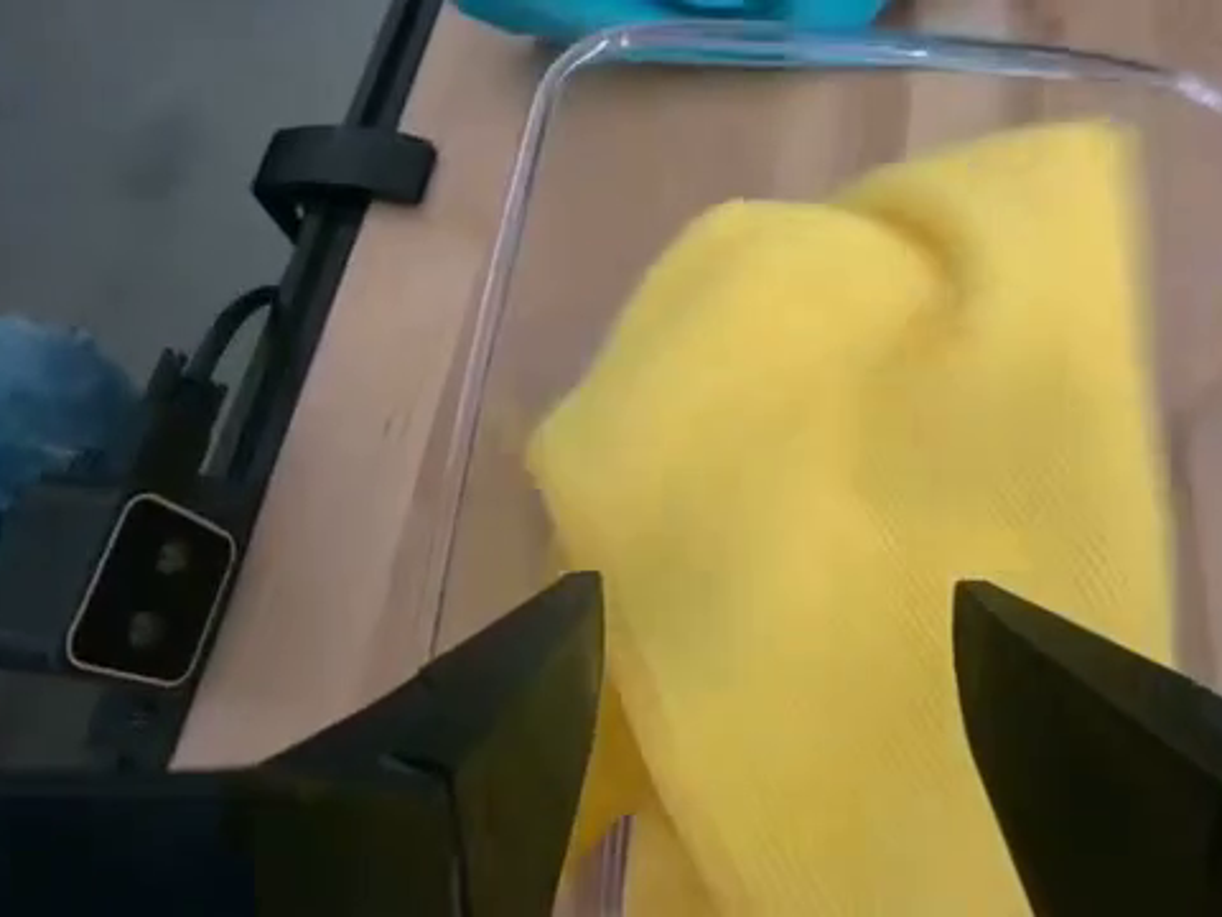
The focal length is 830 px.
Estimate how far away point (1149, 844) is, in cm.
6.6
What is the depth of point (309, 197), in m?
0.28
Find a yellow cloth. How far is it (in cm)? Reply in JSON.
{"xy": [851, 431], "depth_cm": 16.8}
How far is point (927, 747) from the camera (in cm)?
14.9
